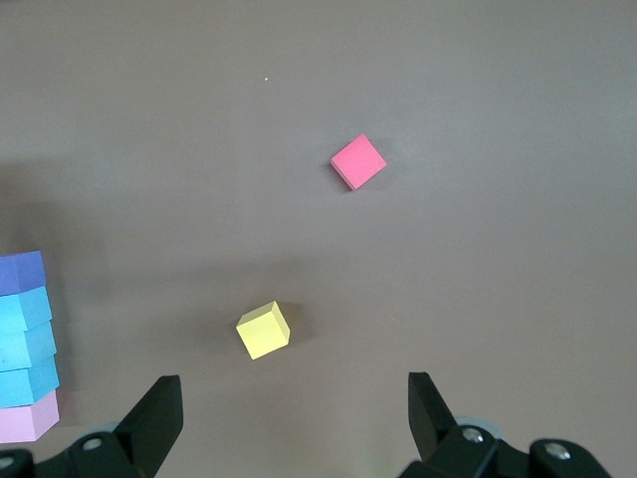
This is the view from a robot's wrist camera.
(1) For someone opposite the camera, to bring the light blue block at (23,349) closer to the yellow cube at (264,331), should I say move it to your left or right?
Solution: left
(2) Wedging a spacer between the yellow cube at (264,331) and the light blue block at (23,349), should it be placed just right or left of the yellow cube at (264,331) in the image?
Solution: left
